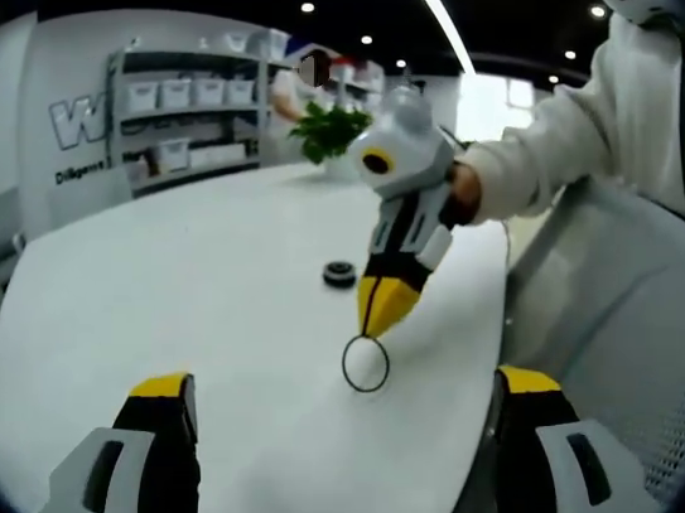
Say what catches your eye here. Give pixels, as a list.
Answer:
- ring (348, 366)

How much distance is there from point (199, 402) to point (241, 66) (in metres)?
2.988

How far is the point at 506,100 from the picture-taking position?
3842 mm

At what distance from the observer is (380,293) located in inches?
7.73

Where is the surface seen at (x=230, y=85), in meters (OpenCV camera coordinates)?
(-1.007, -1.533, 1.891)

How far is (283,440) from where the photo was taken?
150mm

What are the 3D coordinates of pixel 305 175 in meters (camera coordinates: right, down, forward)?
(-0.156, -0.344, 1.102)

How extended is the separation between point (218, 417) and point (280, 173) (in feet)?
3.757

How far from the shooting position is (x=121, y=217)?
1.986ft

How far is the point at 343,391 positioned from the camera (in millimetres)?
193

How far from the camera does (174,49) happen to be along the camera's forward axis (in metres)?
1.343

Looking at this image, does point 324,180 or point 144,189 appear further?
point 144,189

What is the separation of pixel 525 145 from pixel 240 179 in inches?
41.20

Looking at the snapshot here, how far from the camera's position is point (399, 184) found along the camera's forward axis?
21.8 cm

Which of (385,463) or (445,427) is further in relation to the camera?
(445,427)

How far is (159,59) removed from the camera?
4.582 ft

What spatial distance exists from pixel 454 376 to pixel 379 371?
68 millimetres

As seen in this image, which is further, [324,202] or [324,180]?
[324,180]
